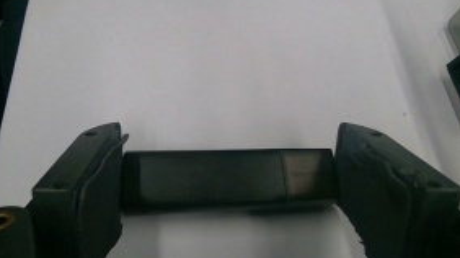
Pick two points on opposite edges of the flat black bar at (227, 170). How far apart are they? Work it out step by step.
Real size ≈ 1.4 cm
Endpoints: (227, 151), (228, 206)
Size in the image = sqrt((228 - 227)^2 + (206 - 151)^2) = 55 px
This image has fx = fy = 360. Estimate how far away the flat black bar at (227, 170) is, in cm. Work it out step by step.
Depth = focal length * real size / size in the image = 360 * 1.4 / 55 = 9.2 cm
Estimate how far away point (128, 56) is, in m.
0.129
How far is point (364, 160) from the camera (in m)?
0.075
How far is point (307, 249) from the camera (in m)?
0.102
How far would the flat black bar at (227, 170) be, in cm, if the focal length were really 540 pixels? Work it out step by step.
Depth = focal length * real size / size in the image = 540 * 1.4 / 55 = 13.7 cm
